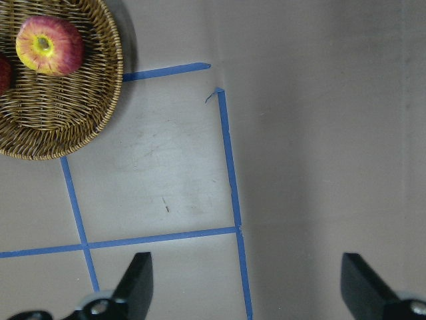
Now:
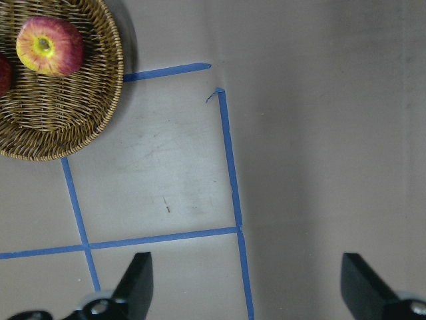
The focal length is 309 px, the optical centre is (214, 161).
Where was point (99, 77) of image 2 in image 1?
[98, 77]
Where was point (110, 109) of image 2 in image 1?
[109, 109]
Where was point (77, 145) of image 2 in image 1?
[76, 144]
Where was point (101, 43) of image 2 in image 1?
[101, 43]
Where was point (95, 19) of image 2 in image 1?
[95, 19]
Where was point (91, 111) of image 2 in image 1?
[90, 111]
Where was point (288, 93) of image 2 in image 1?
[288, 93]
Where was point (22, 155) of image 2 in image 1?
[21, 154]
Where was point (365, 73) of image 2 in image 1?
[364, 73]
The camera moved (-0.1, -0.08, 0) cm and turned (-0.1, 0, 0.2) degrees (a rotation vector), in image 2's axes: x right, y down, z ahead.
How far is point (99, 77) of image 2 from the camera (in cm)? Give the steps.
Match in image 1: (98, 77)
Lens distortion: small
With the camera's turn undone = (98, 77) rotated by (0.1, 0, -0.2) degrees = (98, 77)
Parallax in x = 98 − 99 = -1 px, too small to triangulate
Depth ≈ 40.4 cm
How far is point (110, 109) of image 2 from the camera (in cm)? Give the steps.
Match in image 1: (109, 109)
Lens distortion: small
With the camera's turn undone = (109, 109) rotated by (0.1, 0, -0.2) degrees = (109, 109)
Parallax in x = 109 − 110 = -1 px, too small to triangulate
Depth ≈ 37.8 cm
